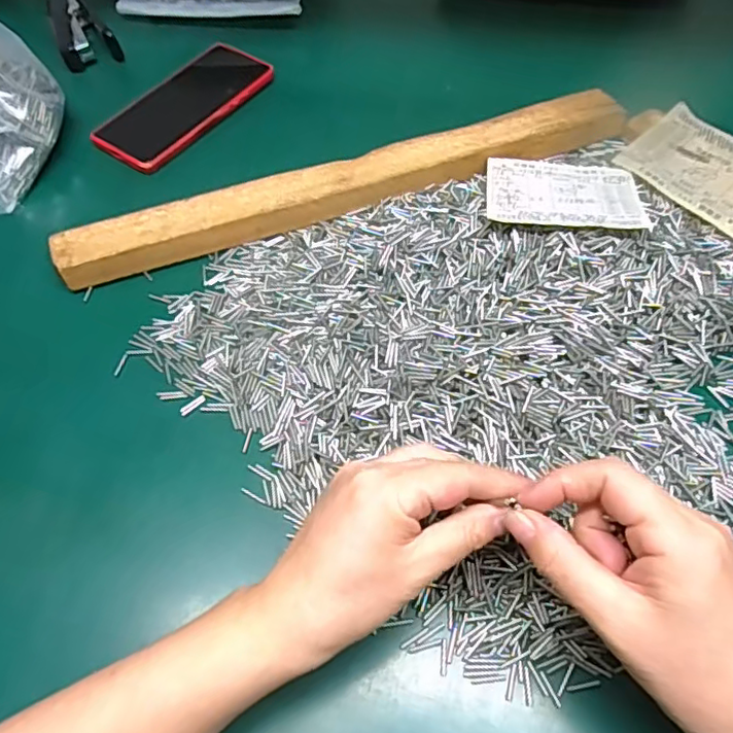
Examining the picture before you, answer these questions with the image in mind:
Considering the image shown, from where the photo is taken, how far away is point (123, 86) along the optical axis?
64.0cm

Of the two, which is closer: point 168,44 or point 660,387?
point 660,387

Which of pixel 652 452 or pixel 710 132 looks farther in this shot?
pixel 710 132

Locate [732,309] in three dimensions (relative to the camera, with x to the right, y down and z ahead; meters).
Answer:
(0.241, -0.038, 0.402)

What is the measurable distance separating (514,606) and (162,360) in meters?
0.269

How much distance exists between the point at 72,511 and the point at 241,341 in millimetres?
146

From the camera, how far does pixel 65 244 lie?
0.439 meters

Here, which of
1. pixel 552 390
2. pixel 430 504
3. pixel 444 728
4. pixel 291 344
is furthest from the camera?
pixel 291 344

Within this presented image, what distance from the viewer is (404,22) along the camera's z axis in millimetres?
637

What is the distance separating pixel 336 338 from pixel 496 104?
1.018 ft

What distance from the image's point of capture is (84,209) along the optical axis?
0.546 meters

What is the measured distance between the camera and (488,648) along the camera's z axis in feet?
1.018

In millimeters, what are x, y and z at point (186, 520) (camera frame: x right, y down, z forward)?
(-104, 90, 355)

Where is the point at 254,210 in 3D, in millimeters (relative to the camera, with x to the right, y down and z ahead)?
(-82, -115, 449)

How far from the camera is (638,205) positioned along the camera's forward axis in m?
0.432

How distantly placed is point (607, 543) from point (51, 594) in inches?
11.28

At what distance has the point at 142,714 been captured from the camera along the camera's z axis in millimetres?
244

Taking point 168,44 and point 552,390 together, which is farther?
point 168,44

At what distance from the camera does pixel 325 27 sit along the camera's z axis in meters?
0.630

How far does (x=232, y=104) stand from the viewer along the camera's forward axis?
0.552 meters

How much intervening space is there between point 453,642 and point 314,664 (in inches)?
3.56

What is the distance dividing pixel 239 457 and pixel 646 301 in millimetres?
283

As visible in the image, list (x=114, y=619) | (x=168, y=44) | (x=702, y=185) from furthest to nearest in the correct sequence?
(x=168, y=44) → (x=702, y=185) → (x=114, y=619)
